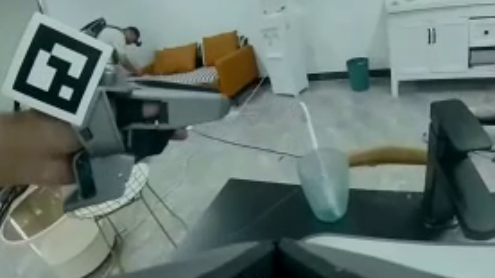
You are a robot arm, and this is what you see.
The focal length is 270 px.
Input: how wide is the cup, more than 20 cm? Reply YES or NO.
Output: NO
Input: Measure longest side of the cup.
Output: 11.1 cm, roughly.
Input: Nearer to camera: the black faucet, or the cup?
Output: the black faucet
